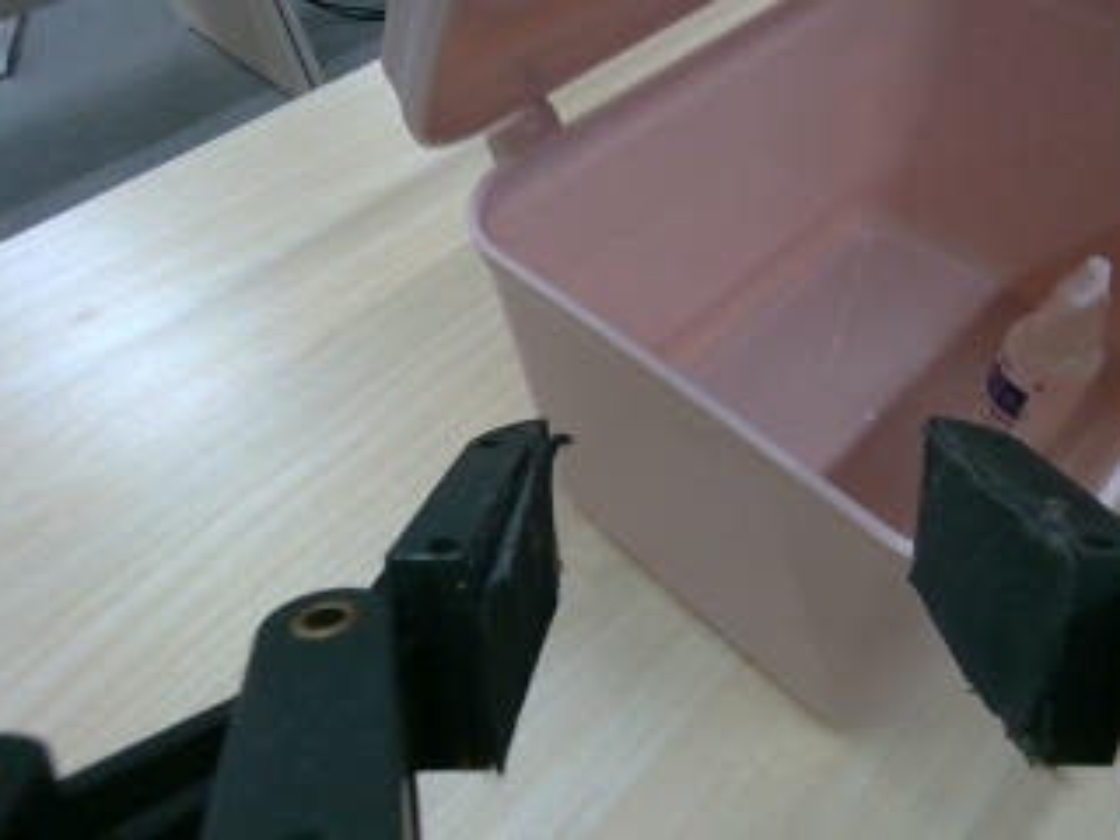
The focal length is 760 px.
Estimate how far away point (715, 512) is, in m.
0.180
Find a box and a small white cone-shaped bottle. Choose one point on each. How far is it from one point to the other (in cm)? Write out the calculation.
Box: at (775, 243), depth ≈ 32.3 cm
Small white cone-shaped bottle: at (1048, 365), depth ≈ 24.7 cm
Difference across the image ≈ 9.8 cm
Depth difference = 32.3 - 24.7 = 7.6 cm
Straight-line distance = √(difference across the image² + depth difference²) = √(9.8² + 7.6²) = 12.4 cm
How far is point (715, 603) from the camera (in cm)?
22.9
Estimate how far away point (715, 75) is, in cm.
23.4
